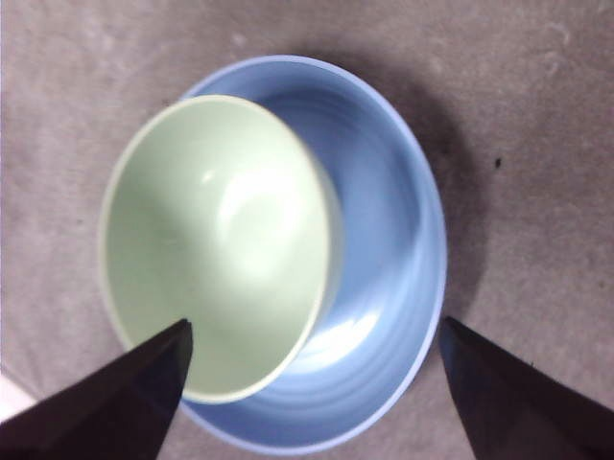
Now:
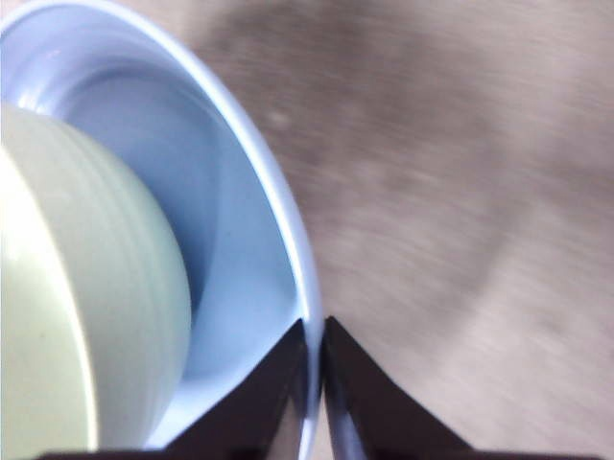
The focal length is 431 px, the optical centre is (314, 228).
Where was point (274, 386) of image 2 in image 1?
on the gripper
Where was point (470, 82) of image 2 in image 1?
out of view
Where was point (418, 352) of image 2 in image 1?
[350, 198]
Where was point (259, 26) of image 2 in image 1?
out of view
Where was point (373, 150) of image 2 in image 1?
[307, 46]
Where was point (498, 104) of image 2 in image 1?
out of view
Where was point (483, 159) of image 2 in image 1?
[385, 35]
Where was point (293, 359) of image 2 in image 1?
on the gripper
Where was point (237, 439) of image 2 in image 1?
on the gripper
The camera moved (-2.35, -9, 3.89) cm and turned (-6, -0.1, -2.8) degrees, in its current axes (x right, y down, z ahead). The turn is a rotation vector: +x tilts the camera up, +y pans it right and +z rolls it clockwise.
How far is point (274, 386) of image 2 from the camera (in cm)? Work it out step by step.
In image 1: it moves with the camera, so can't triangulate
Depth by eye ≈ 8.4 cm
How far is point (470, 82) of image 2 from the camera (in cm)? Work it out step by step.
In image 1: out of view, so can't triangulate
Depth by eye ≈ 16.6 cm
